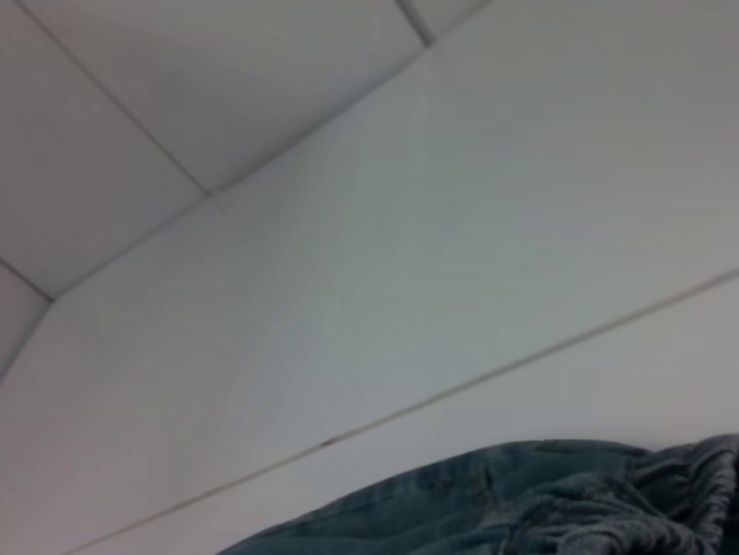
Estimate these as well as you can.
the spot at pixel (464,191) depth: 56 cm
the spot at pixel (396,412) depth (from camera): 43 cm
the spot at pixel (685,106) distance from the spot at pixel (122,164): 78 cm
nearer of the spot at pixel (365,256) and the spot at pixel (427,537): The spot at pixel (427,537)
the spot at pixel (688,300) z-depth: 34 cm
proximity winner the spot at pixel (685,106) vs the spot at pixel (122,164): The spot at pixel (685,106)
